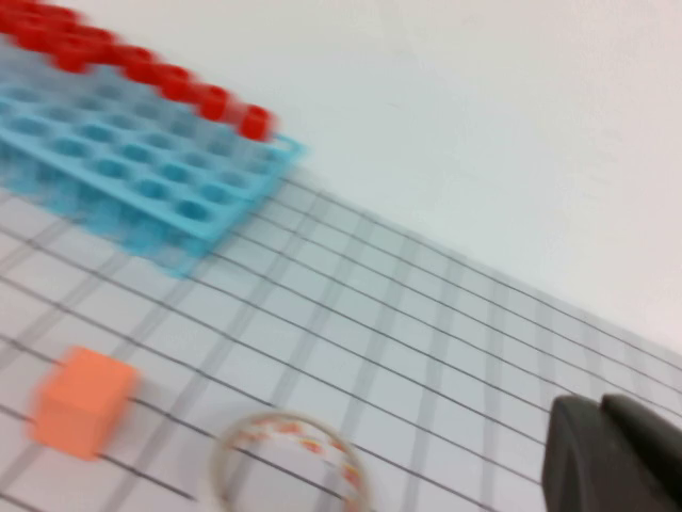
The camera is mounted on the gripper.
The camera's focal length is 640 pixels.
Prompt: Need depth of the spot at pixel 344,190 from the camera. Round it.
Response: About 67 cm from the camera.

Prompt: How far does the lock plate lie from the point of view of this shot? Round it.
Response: I don't see any lock plate in this image.

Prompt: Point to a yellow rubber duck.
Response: This image doesn't seem to have a yellow rubber duck in it.

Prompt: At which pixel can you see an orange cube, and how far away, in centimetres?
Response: 84,400, 31 cm

